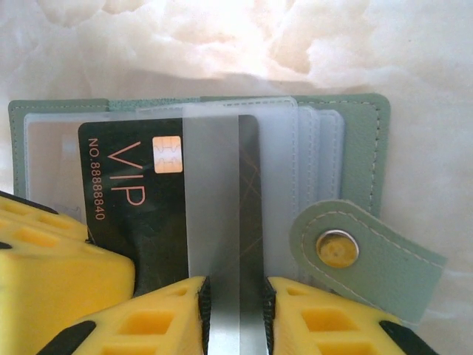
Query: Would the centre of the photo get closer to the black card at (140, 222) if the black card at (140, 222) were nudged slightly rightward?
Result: yes
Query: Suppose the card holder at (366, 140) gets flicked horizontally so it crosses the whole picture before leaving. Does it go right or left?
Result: left
